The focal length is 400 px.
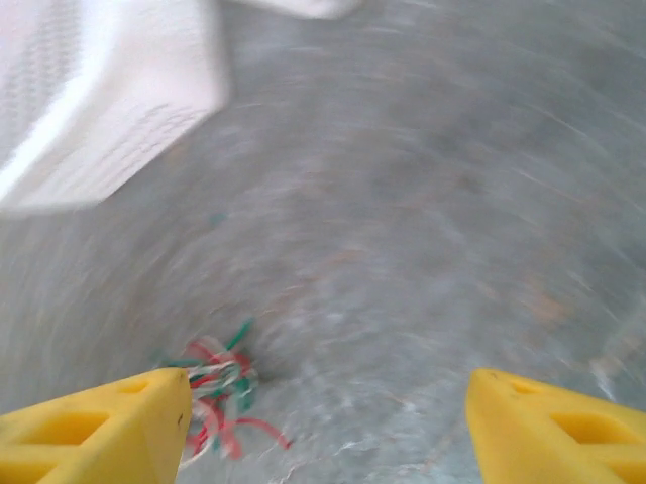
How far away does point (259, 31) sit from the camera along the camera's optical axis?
271mm

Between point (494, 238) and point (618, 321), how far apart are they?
5.4 centimetres

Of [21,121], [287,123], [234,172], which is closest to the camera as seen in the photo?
[287,123]

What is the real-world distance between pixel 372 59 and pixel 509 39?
0.07 meters

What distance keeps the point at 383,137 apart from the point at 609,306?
12.6 cm

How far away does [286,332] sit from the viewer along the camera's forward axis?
237 millimetres

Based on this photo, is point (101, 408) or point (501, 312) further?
point (501, 312)

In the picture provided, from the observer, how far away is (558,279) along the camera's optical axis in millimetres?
156

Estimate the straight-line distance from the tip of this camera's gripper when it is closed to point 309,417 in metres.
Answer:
0.15

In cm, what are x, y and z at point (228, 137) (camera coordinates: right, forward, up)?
(-7.1, 28.2, 7.2)

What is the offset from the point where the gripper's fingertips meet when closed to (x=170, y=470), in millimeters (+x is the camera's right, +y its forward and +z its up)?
(-34, -9, -15)

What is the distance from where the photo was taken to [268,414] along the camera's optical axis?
24.0cm

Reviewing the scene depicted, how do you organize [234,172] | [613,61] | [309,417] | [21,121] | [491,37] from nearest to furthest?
[613,61], [491,37], [309,417], [234,172], [21,121]

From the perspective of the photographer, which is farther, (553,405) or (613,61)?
(613,61)

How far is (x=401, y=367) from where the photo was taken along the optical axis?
0.19 meters

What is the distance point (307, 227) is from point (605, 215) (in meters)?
0.14

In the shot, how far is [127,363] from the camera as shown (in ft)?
1.11

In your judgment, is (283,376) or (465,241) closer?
(465,241)

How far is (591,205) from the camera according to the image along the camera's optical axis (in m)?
0.15

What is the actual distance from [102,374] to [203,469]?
0.16m

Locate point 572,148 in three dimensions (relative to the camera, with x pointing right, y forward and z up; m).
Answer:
(0.098, 0.157, 0.036)

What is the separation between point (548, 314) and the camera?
0.16 m

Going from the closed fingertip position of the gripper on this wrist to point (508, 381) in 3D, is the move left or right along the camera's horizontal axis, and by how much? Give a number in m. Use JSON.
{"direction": "right", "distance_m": 0.037}

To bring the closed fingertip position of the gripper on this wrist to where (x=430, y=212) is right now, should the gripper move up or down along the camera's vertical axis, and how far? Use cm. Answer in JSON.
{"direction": "up", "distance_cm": 4.8}

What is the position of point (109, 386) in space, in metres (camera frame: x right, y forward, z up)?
(-0.045, 0.080, -0.030)

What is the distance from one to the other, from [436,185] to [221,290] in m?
0.16

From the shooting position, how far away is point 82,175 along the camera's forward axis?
299 millimetres
